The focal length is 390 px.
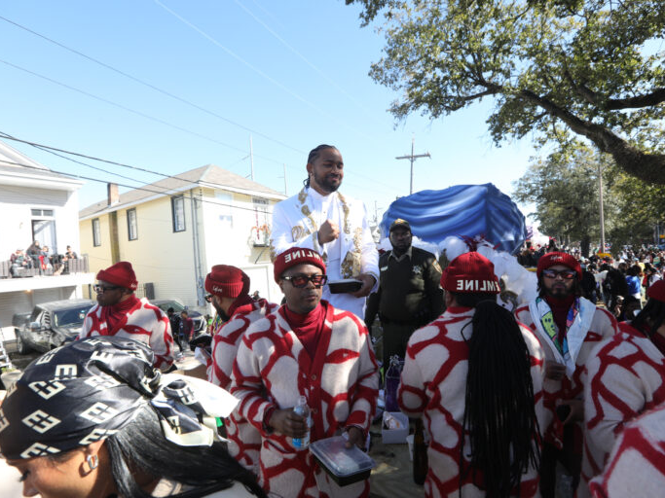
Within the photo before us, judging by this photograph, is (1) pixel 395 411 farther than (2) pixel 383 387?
No

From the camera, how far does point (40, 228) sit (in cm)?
1684

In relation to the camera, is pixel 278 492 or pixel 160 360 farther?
pixel 160 360

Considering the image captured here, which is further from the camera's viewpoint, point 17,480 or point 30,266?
point 30,266

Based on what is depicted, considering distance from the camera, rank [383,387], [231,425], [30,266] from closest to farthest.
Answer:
[231,425], [383,387], [30,266]

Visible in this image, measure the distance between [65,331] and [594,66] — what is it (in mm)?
15443

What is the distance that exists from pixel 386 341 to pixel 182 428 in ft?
11.4

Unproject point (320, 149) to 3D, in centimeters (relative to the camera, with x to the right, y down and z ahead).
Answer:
(-8, -71, 275)

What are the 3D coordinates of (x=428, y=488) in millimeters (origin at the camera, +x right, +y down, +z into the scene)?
(515, 1280, 2062)

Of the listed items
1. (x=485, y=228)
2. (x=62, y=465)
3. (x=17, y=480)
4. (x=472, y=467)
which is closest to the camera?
(x=62, y=465)

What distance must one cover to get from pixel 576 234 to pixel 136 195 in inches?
1269

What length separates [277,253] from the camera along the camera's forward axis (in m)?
2.44

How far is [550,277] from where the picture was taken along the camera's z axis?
2968mm

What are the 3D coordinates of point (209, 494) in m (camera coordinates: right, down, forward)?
(-0.37, 0.75, 1.18)

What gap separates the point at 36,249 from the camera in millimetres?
15703

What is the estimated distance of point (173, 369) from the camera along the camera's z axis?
4.25 meters

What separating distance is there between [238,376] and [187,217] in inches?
792

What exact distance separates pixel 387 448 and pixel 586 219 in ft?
107

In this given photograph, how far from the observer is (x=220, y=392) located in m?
1.35

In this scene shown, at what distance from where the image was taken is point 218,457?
1280mm

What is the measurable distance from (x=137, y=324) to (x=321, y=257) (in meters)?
2.11

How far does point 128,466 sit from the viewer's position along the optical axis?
1150 millimetres

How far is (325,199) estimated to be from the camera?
9.23 feet
